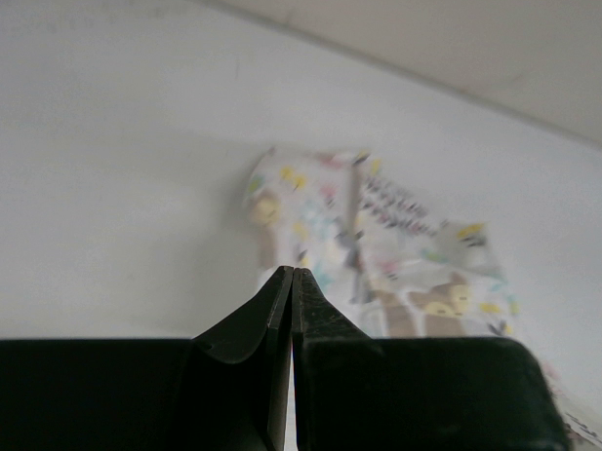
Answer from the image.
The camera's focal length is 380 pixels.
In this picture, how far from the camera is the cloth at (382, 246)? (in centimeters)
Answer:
Depth: 40.9 centimeters.
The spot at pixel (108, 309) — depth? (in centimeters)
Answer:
The depth is 33.5 centimeters.
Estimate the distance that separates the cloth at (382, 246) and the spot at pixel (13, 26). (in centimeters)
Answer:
They're about 40.9 centimeters apart.
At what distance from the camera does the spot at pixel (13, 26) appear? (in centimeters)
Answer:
The depth is 35.3 centimeters.
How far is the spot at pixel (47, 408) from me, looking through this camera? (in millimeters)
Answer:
The spot at pixel (47, 408) sits about 31 millimeters away.
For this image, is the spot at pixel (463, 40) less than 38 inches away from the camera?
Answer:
yes
